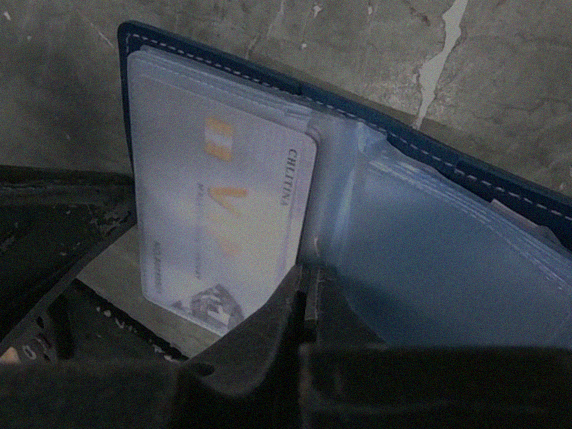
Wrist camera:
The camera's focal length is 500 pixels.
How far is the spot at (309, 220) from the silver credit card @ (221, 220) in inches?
1.2
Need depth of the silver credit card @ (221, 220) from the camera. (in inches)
6.0
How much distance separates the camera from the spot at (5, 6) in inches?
7.1
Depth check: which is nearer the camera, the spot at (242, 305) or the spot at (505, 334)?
spot at (505, 334)
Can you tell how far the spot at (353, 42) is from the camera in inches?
4.5
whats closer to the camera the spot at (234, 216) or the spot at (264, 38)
spot at (264, 38)
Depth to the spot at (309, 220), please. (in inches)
5.5
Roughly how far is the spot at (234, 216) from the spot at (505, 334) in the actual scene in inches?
3.2
